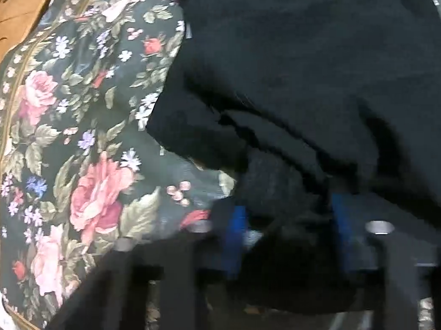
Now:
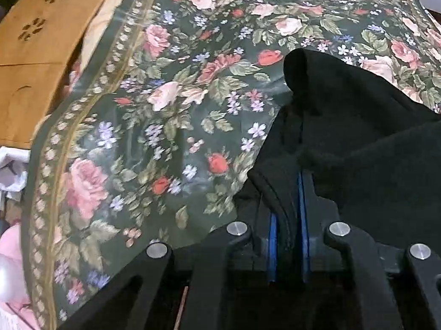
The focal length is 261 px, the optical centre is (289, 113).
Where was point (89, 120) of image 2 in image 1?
[48, 38]
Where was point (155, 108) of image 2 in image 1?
[108, 19]
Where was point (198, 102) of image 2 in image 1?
[143, 0]
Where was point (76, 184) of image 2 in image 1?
[29, 94]
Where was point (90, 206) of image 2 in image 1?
[38, 112]
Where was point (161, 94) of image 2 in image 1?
[115, 8]
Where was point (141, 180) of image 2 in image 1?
[86, 81]
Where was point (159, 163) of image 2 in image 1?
[103, 60]
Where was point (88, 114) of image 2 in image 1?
[48, 35]
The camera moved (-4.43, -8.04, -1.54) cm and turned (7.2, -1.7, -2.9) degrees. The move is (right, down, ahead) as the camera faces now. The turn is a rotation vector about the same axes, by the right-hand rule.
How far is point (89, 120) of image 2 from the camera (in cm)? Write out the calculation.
Same point in image 1: (48, 38)
Lens distortion: too large to triangulate
Depth ≈ 22.2 cm
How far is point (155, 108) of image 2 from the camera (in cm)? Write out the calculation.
Same point in image 1: (108, 19)
Lens distortion: too large to triangulate
Depth ≈ 26.1 cm
